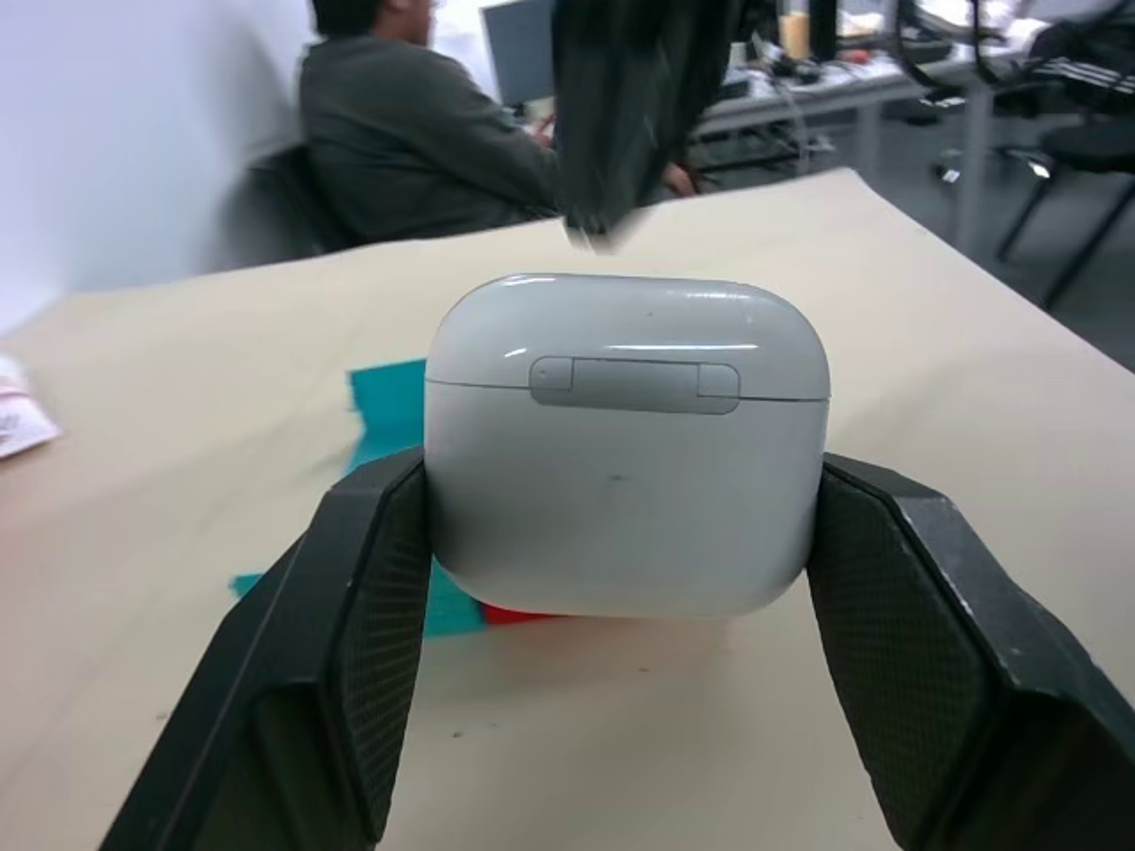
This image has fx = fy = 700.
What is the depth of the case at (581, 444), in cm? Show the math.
Physical size ≈ 5.2 cm
Edge pixels: (423, 439), (822, 454)
Size in pixels = √((822 - 423)² + (454 - 439)²) = 399 px
Distance from the camera = focal length · physical size / size in pixels = 700 · 5.2 / 399 = 9.1 cm
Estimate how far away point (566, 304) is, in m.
0.089
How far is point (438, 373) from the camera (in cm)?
9.1
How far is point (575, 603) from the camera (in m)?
0.094
